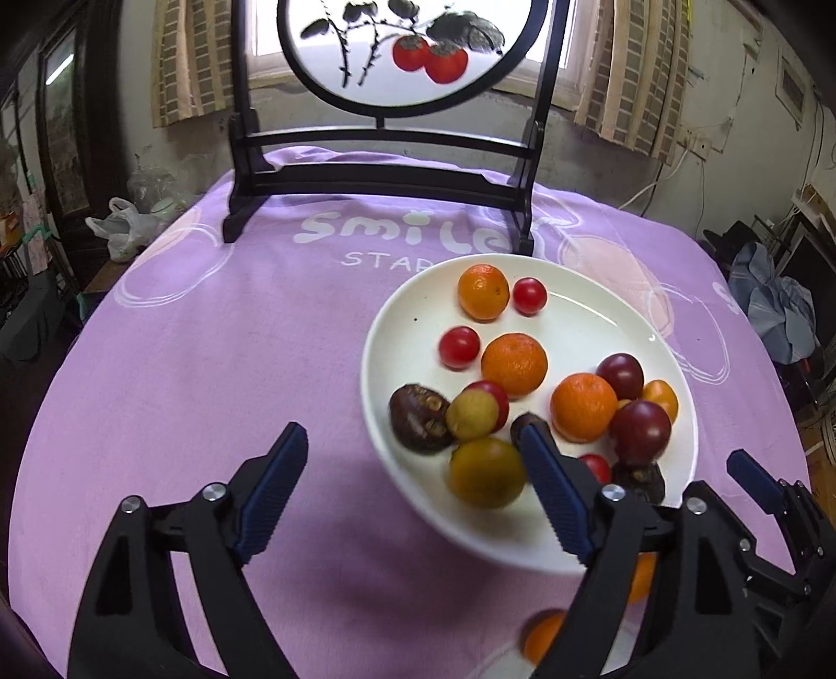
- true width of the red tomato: 31 mm
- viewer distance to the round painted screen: 292 mm
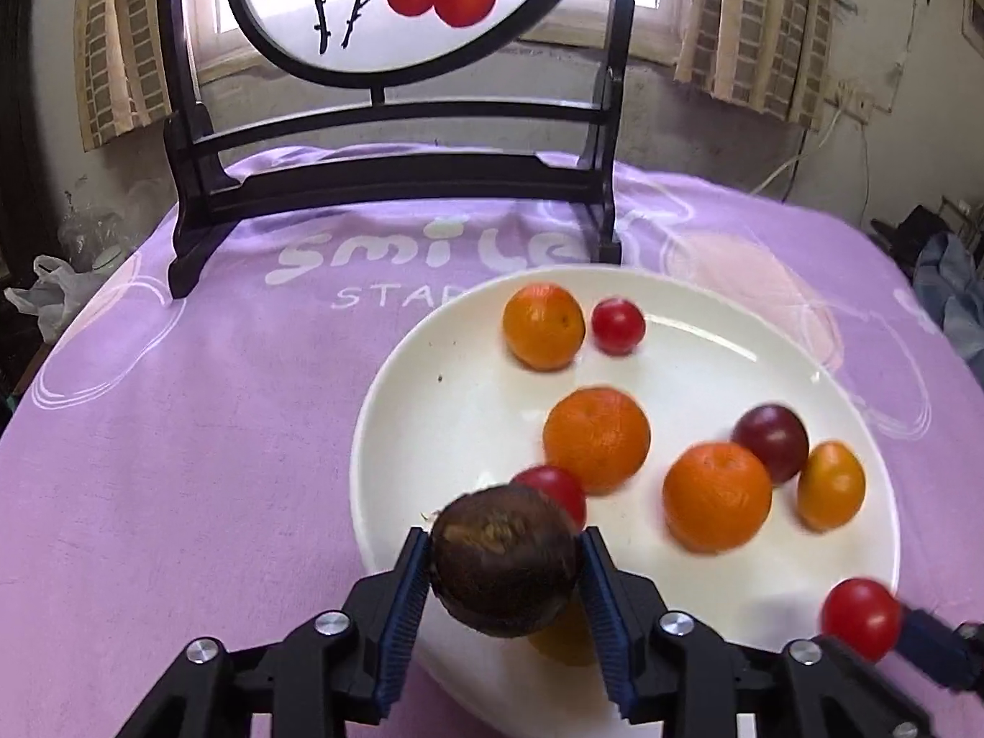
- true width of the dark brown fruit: 38 mm
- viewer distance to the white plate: 205 mm
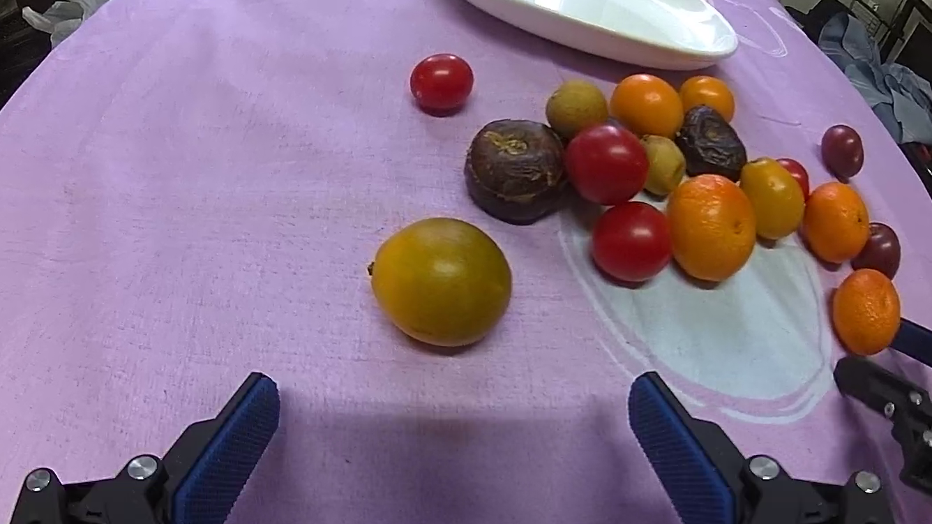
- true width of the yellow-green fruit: 39 mm
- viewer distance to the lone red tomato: 187 mm
